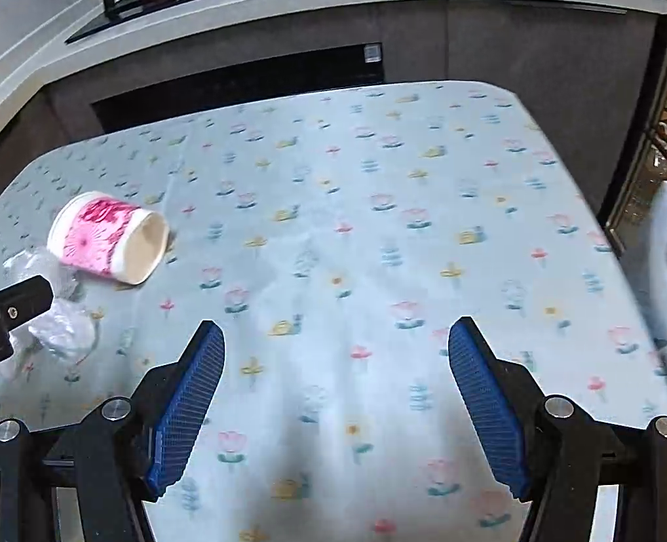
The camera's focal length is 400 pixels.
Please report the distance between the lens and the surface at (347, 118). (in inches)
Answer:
14.7in
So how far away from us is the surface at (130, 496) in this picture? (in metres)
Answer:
0.057m
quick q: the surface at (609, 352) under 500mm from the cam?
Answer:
yes
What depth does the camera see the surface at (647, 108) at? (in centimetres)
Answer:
70.0cm
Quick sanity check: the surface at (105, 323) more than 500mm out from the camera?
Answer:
no
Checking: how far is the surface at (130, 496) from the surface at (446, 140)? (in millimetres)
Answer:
342mm
